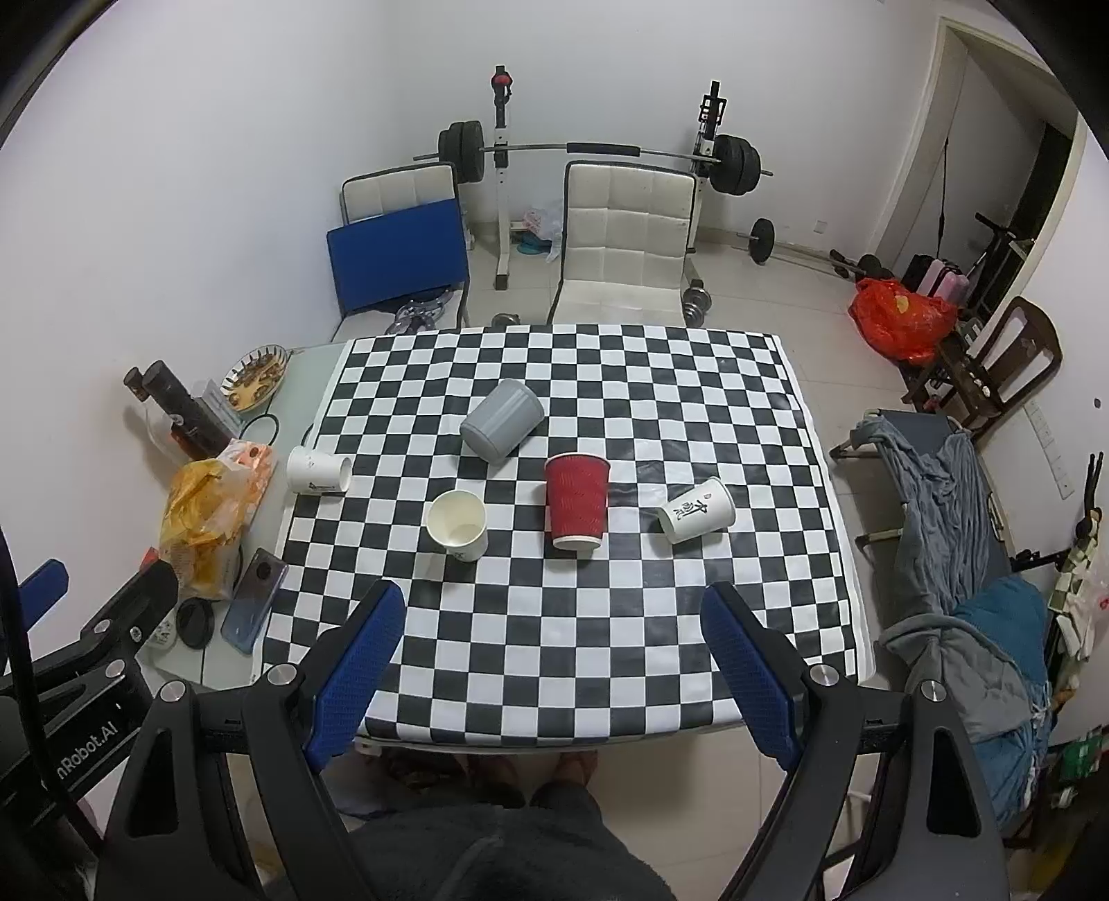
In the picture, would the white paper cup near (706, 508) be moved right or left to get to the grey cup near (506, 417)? Left.
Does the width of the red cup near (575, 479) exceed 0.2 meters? No.
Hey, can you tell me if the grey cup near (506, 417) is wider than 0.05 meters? Yes.
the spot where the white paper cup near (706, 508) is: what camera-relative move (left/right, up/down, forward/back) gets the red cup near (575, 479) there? Right: 0.173 meters, down: 0.038 meters, back: 0.006 meters.
